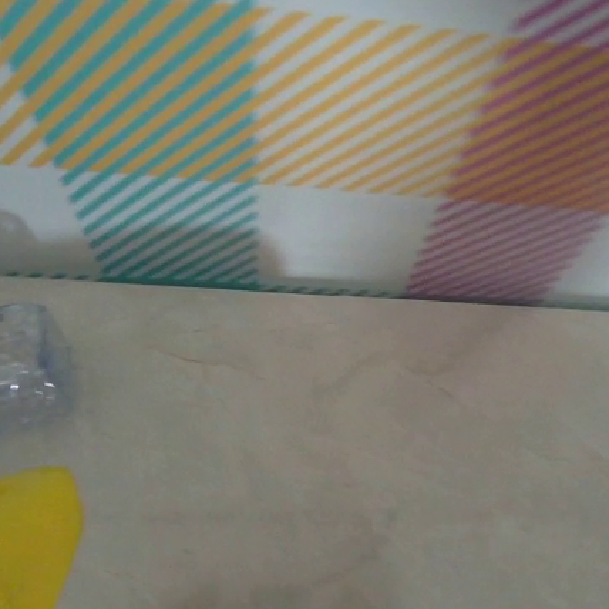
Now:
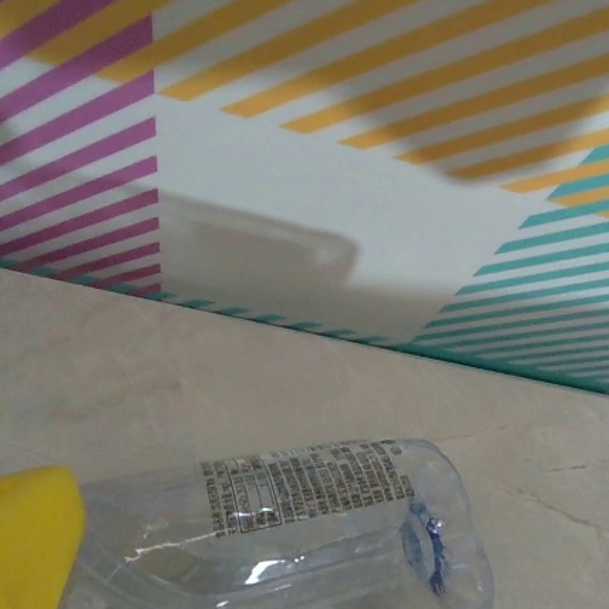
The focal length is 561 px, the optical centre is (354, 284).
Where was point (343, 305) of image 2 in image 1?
[39, 255]
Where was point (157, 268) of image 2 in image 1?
out of view
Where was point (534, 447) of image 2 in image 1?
[167, 322]
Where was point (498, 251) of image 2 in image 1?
[72, 201]
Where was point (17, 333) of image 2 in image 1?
out of view
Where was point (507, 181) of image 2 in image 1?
[30, 162]
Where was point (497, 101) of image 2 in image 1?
out of view
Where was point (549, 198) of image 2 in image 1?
[58, 166]
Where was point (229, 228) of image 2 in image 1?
out of view
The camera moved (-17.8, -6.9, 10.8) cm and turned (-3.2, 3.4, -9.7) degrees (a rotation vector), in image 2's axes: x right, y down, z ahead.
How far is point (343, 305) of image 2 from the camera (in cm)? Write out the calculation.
Same point in image 1: (39, 255)
Lens distortion: small
Without the rotation = (39, 255) rotated by (3.2, -3.4, 9.7) degrees = (4, 164)
Parallax in x = 4 − 343 = -339 px
Pixels from centre = 4 − 354 = -350 px
Depth = (focal length × move right − pixels from centre × move ahead) ÷ parallax = (561 × (-17.8) − (-350) × 10.8) ÷ (-339) = (-9985.8 − (-3780)) ÷ (-339) = -6205.8 ÷ (-339) = 18.3 cm
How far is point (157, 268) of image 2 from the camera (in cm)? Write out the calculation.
Same point in image 1: out of view, so can't triangulate
Estimated depth ≈ 16.9 cm
